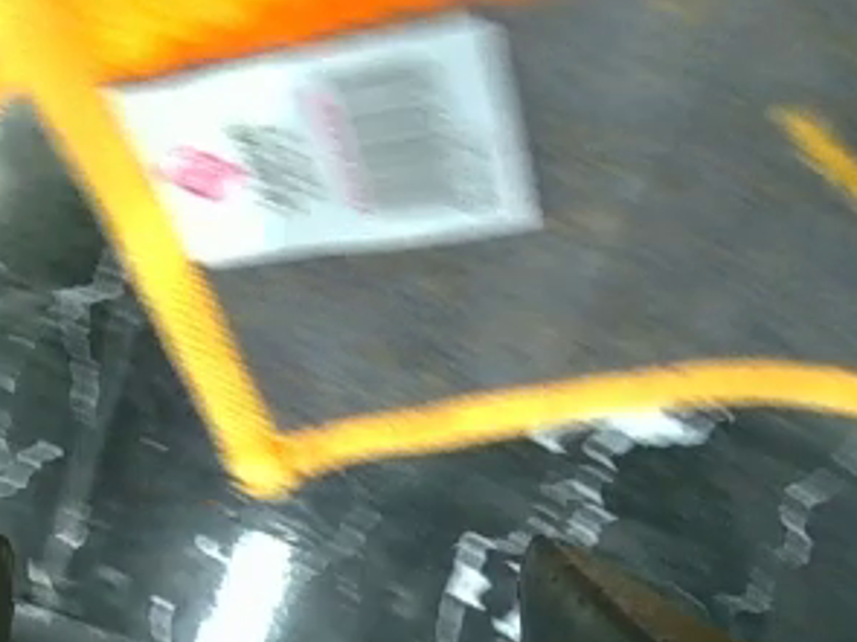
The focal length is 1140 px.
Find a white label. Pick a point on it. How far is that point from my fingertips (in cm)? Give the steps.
Where the fingertips would meet: pixel (262, 567), depth ≈ 14.9 cm
White label: pixel (376, 143), depth ≈ 14.1 cm
Forward = object depth - fingertip depth = 14.1 - 14.9 = -0.8 cm
Right of the fingertips ≈ 1.4 cm
Down from the fingertips ≈ -5.4 cm
Distance = √(forward² + right² + down²) = √((-0.8)² + 1.4² + (-5.4)²) = 5.6 cm
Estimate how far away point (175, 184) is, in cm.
14.9
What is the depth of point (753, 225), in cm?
14.8
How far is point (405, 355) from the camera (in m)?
0.166
